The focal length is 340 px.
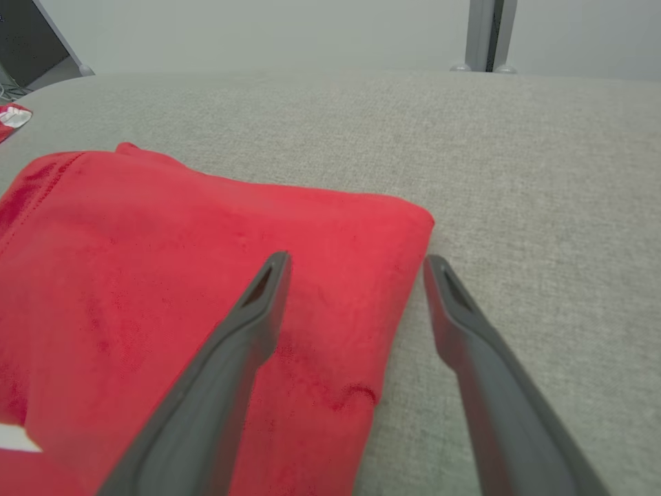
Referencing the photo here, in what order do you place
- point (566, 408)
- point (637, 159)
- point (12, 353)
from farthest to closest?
point (637, 159) > point (12, 353) > point (566, 408)

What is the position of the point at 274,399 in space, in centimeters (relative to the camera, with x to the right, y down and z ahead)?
(-1.8, 4.8, 10.8)

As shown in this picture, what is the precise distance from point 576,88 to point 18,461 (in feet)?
1.26

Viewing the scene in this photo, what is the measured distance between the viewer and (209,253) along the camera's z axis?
135mm

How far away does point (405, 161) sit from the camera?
0.657ft

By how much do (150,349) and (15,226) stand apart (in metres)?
0.11

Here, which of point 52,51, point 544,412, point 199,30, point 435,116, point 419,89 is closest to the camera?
point 544,412

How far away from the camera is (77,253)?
14.6cm

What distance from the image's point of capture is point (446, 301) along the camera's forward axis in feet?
0.28

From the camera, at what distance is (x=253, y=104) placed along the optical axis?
294 mm

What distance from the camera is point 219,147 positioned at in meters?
0.25

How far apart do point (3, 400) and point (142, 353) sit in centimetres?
6.0

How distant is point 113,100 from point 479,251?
1.344 feet

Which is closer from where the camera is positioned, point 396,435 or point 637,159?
point 396,435

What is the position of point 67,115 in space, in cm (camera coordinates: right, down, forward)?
(-27.8, -14.0, 36.6)

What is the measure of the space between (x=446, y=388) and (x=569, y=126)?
0.19m

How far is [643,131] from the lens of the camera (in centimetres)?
18.6

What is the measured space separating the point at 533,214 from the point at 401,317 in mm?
85

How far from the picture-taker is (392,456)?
110 millimetres

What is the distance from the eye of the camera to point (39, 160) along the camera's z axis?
7.32 inches

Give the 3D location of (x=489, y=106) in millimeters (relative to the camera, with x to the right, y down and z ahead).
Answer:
(115, -103, 231)

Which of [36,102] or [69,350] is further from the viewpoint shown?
[36,102]

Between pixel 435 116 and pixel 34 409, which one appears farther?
pixel 435 116
